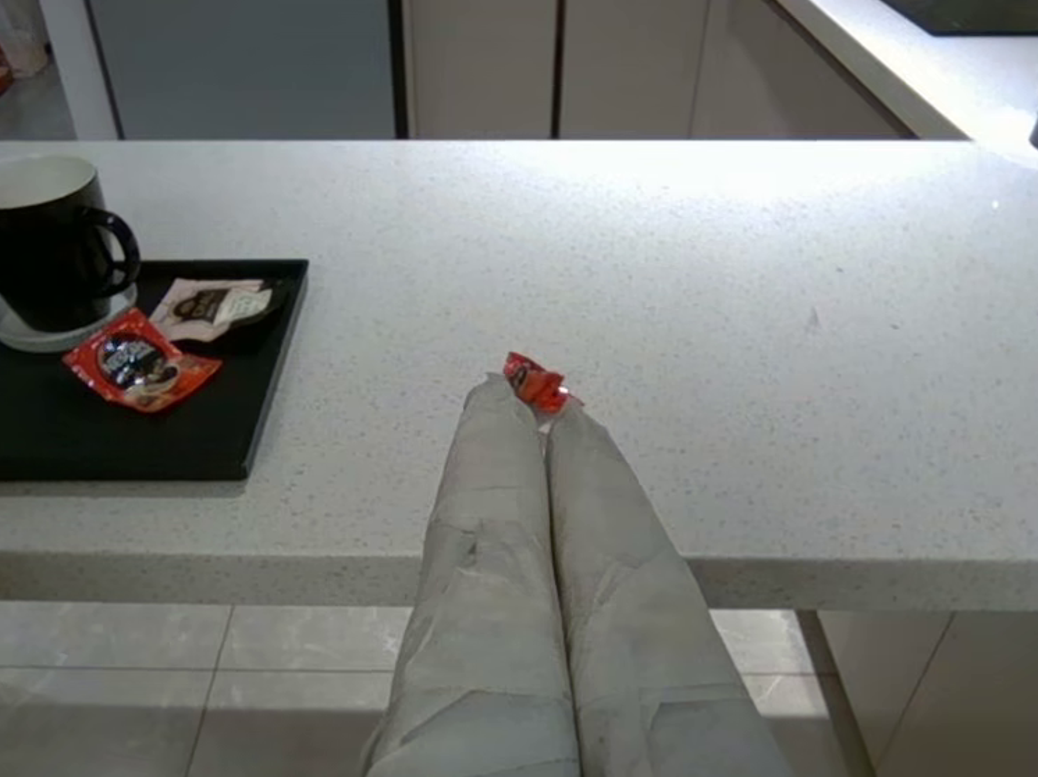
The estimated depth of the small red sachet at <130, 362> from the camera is 22.2 in.
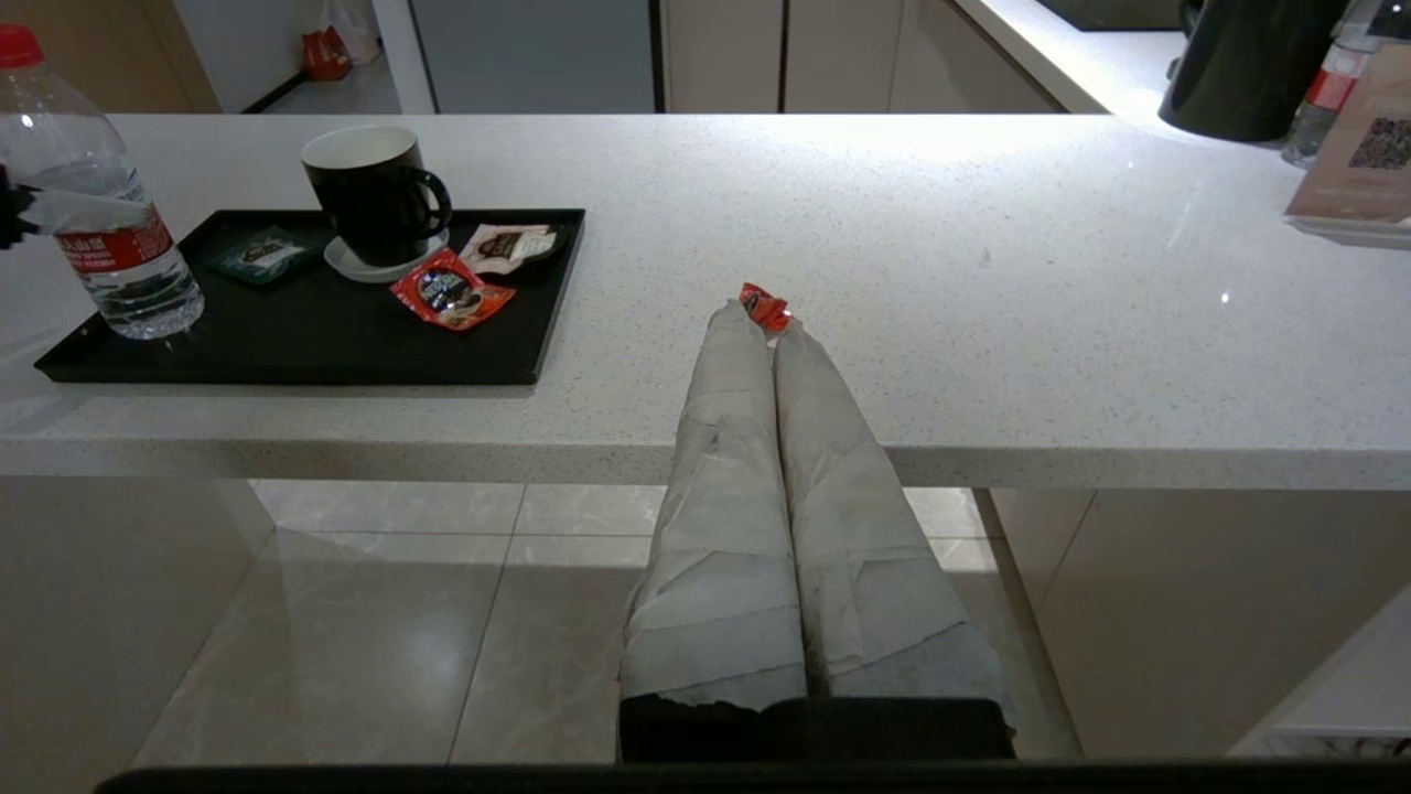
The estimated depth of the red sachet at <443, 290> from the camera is 22.2 in.
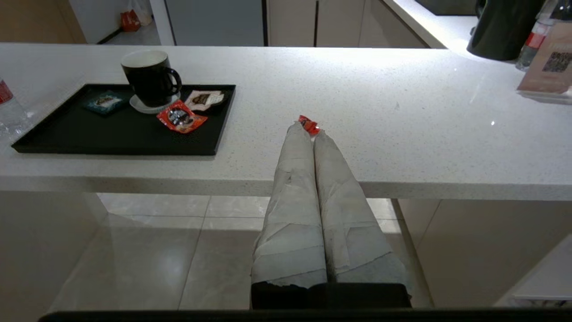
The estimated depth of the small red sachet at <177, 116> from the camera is 22.1 in.
